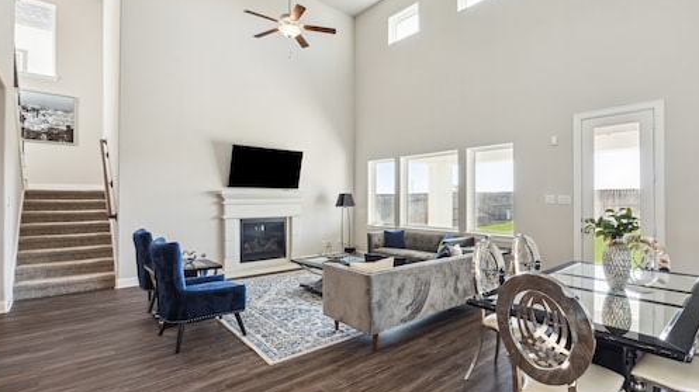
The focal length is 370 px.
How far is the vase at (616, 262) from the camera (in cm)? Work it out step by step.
Edge pixels: (615, 240), (618, 290)
Real span: about 33.2 cm
Span in the image = sqrt((618 - 615)^2 + (290 - 240)^2) = 50 px
Depth = focal length * real span / span in the image = 370 * 33.2 / 50 = 245.7 cm
